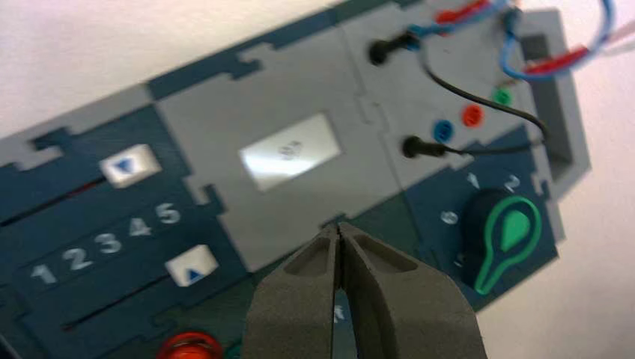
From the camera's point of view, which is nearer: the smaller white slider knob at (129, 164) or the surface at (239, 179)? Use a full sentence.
Of the surface at (239, 179) and the smaller white slider knob at (129, 164), the one nearer the lens is the smaller white slider knob at (129, 164).
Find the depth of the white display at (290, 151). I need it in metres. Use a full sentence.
The distance from the camera to the white display at (290, 151) is 0.170 m.
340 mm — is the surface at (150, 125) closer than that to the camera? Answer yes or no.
yes
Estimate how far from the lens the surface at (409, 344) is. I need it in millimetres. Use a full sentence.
From the viewpoint of this photo, the surface at (409, 344) is 69 mm away.
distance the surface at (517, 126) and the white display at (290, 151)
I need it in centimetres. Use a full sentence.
The distance of the surface at (517, 126) from the white display at (290, 151) is about 15.1 cm.
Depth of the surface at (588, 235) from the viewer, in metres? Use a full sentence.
The surface at (588, 235) sits 0.376 m from the camera.
